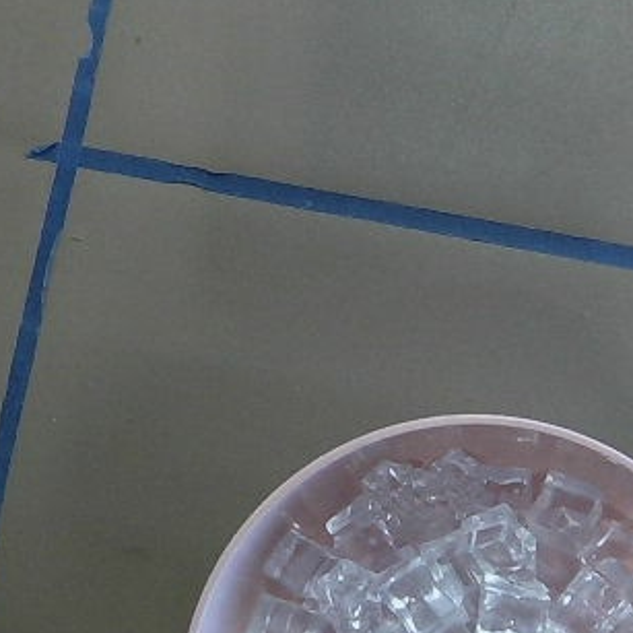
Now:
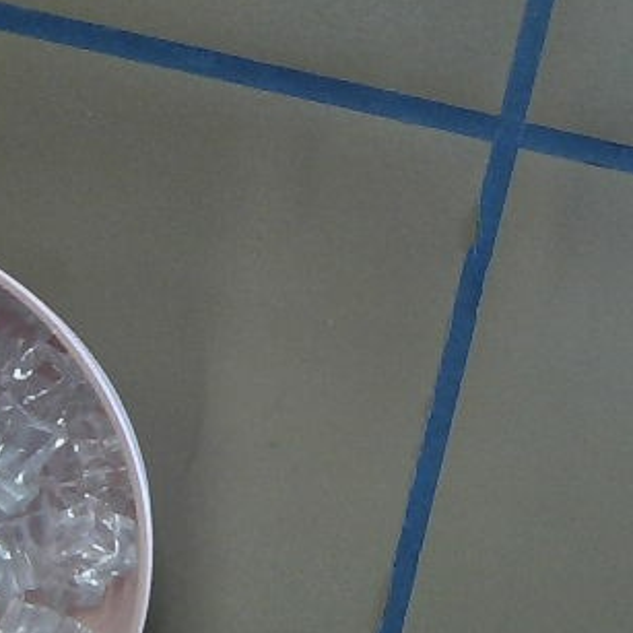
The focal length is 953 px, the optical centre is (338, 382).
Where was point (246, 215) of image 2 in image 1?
out of view
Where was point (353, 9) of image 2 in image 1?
out of view
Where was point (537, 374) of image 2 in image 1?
out of view
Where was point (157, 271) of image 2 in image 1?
out of view
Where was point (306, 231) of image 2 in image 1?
out of view
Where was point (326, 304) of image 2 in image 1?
out of view
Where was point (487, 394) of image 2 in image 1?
out of view
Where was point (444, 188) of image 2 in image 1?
out of view
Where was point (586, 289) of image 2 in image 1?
out of view
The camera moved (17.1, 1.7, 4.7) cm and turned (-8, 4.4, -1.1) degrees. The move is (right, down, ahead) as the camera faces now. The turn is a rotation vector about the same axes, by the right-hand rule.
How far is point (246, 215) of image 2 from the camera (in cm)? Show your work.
Same point in image 1: out of view, so can't triangulate
Depth ~ 36.9 cm
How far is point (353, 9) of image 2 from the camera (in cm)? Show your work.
Same point in image 1: out of view, so can't triangulate
Depth ~ 36.2 cm
